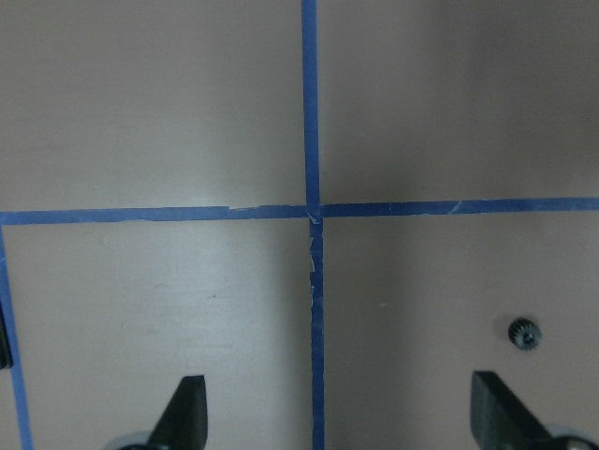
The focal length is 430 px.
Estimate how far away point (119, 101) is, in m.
0.31
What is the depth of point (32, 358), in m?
0.35
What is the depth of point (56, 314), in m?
0.34
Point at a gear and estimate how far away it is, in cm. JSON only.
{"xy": [525, 335], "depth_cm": 33.6}
